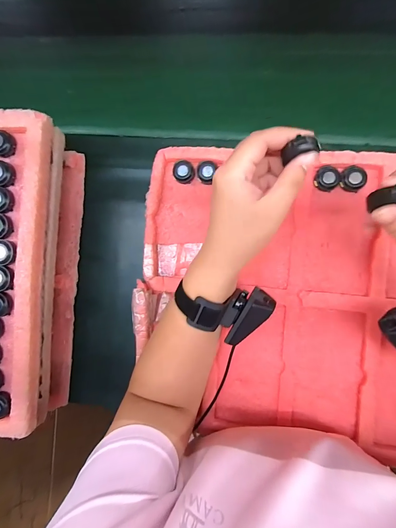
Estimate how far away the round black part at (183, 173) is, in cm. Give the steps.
Endpoints: (183, 160), (183, 184)
Actual size ≈ 3.2 cm
Size in the image = 184 - 160 = 24 px
Focal length ≈ 270 px
Distance = focal length × actual size / size in the image = 270 × 3.2 / 24 = 36.0 cm
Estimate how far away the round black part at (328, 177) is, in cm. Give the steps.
Endpoints: (313, 179), (340, 179)
Actual size ≈ 3.4 cm
Size in the image = 340 - 313 = 27 px
Distance = focal length × actual size / size in the image = 270 × 3.4 / 27 = 34.0 cm
